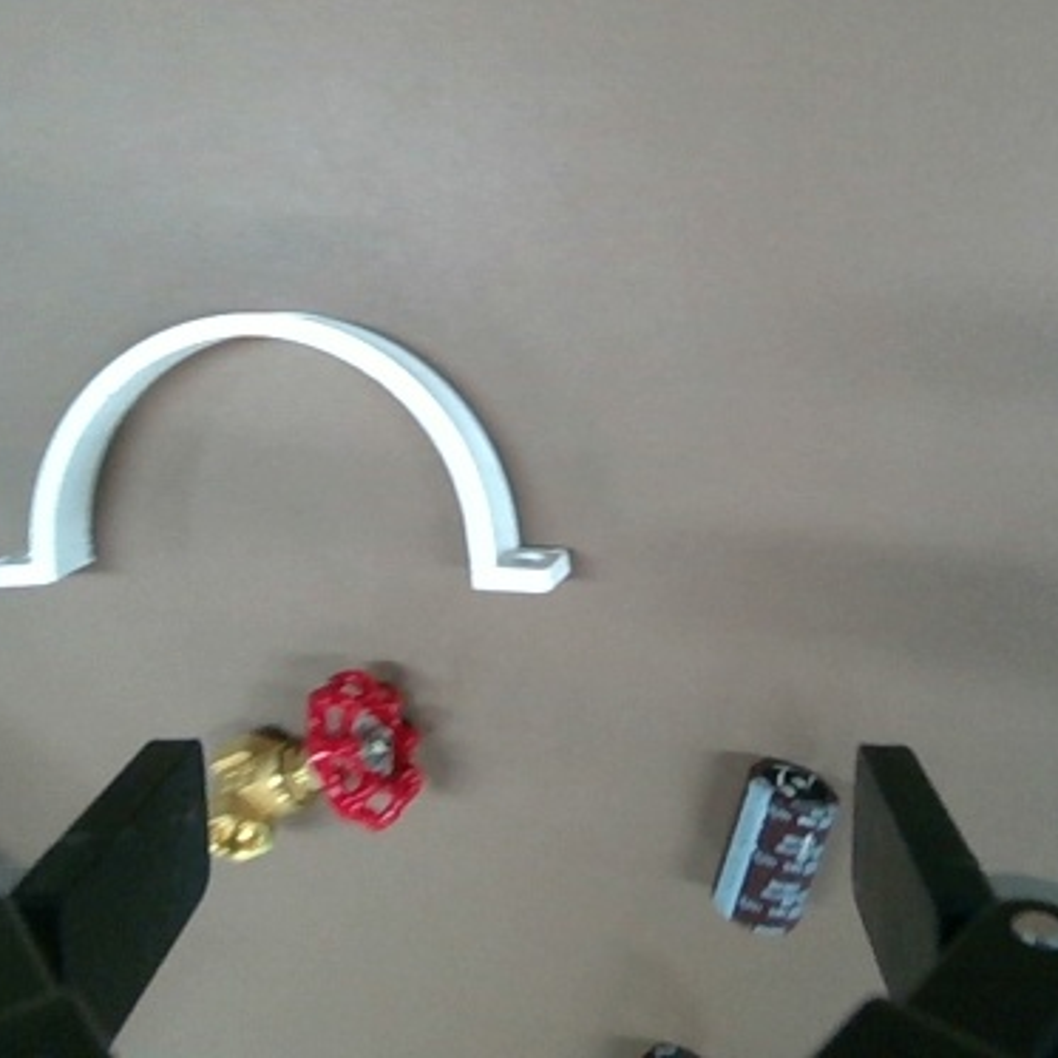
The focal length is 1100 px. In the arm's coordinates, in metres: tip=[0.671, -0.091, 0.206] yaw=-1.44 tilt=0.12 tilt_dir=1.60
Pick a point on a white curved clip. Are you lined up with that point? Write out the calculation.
White curved clip: pixel (517, 568)
Going straight down, the gripper lands at: (641, 527)
Gap right in the picture ≈ -0.039 m
Gap up in the picture ≈ -0.010 m
Picture right, in the arm's axes = (cos(yaw), sin(yaw)) = (cos(-1.44), sin(-1.44)) = (0.130, -0.991)
Picture up, in the arm's axes = (-sin(yaw), cos(yaw)) = (0.991, 0.130)
Move = gap right × picture right + gap up × picture up = -0.039 × (0.130, -0.991) + (-0.010) × (0.991, 0.130) = (-0.015, 0.037) m
Target = tip + move = (0.671, -0.091) + (-0.015, 0.037) = (0.656, -0.054) m
Length of the move = √((-0.015)² + 0.037²) = 0.040 m
Lined up (within 0.02 m)? 0.040 ≥ 0.02, so no
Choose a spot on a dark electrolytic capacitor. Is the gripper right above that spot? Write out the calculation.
Dark electrolytic capacitor: pixel (775, 843)
Going straight down, the gripper lands at: (641, 527)
Gap right in the picture ≈ 0.044 m
Gap up in the picture ≈ -0.097 m
Picture right, in the arm's axes = (cos(yaw), sin(yaw)) = (cos(-1.44), sin(-1.44)) = (0.130, -0.991)
Picture up, in the arm's axes = (-sin(yaw), cos(yaw)) = (0.991, 0.130)
Move = gap right × picture right + gap up × picture up = 0.044 × (0.130, -0.991) + (-0.097) × (0.991, 0.130) = (-0.090, -0.056) m
Target = tip + move = (0.671, -0.091) + (-0.090, -0.056) = (0.581, -0.147) m
Length of the move = √((-0.090)² + (-0.056)²) = 0.106 m
Lined up (within 0.02 m)? 0.106 ≥ 0.02, so no
